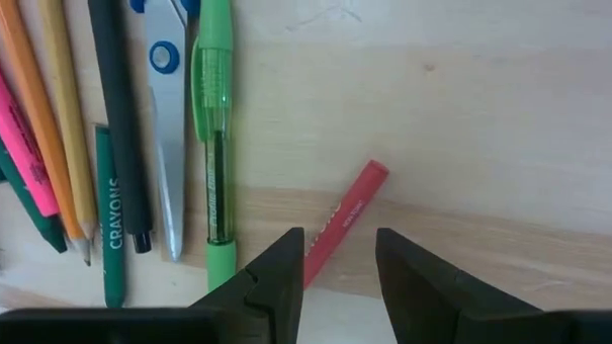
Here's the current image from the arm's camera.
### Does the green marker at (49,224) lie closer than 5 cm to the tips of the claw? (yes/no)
no

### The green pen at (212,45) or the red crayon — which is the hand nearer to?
the red crayon

